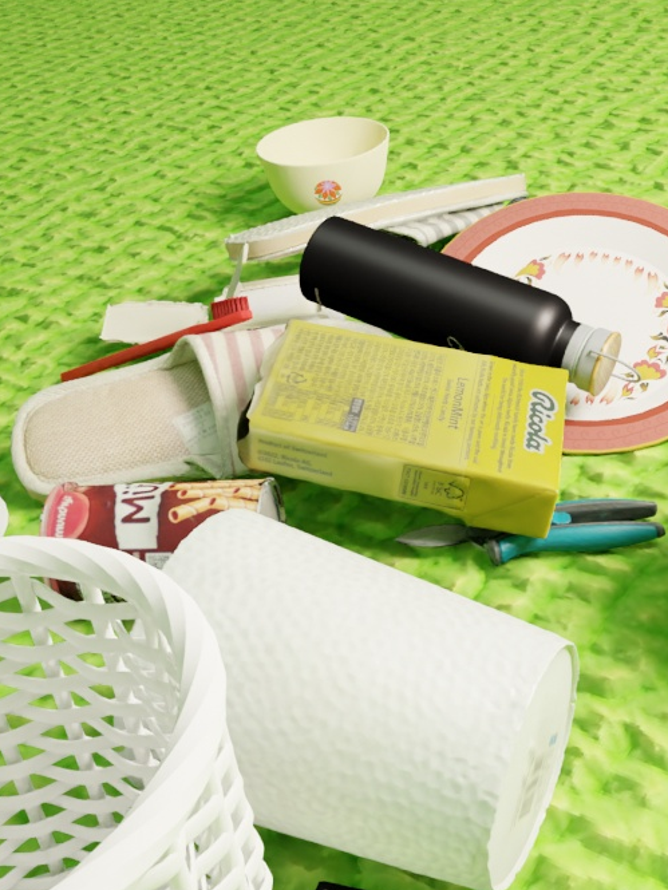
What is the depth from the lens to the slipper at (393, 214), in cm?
99.4
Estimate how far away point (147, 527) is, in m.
0.642
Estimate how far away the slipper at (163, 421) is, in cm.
77.9
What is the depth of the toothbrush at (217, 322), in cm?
84.4
